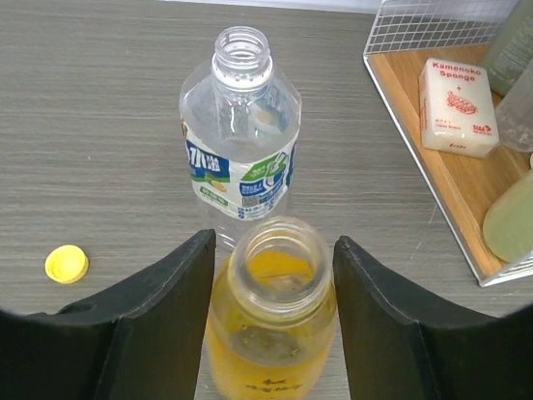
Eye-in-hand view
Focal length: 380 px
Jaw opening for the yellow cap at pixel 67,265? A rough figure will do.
About 0.03 meters.
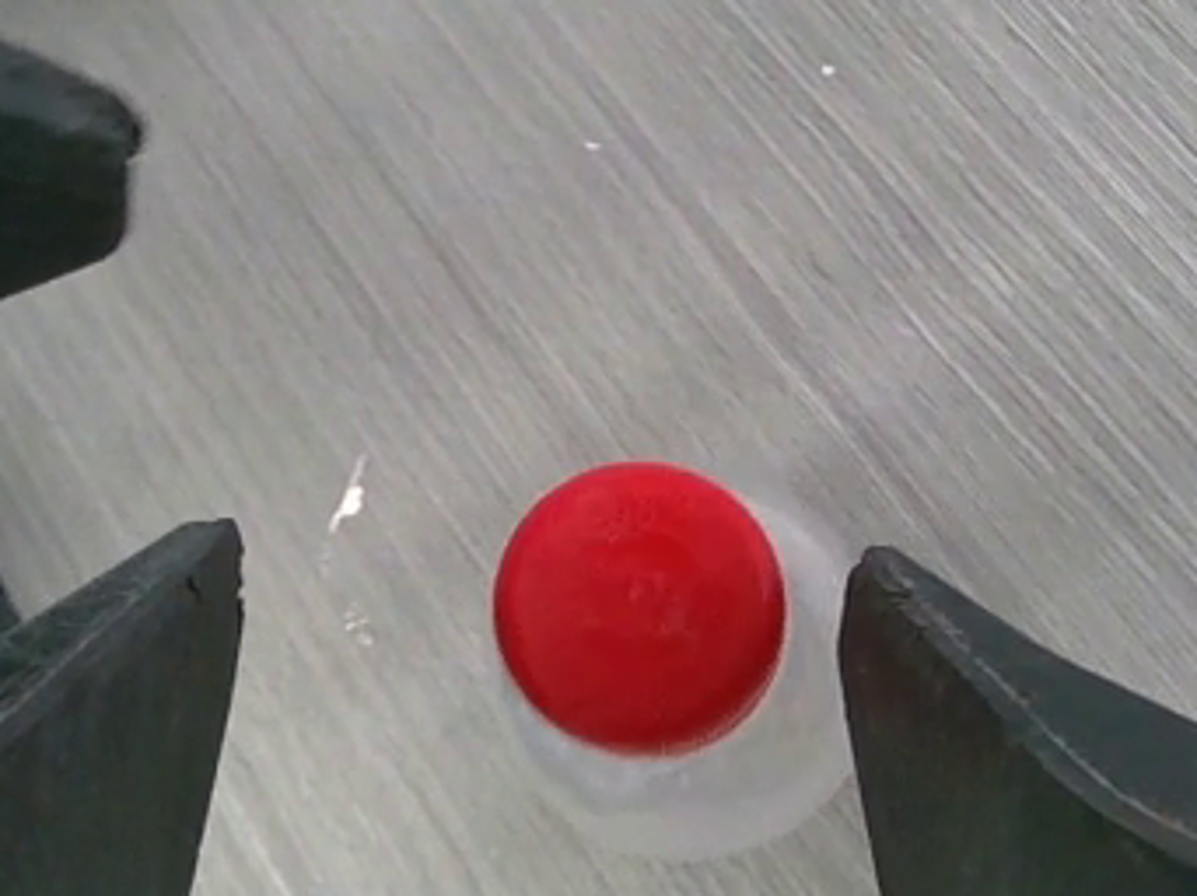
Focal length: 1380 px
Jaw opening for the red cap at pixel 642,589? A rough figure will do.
About 0.03 meters.
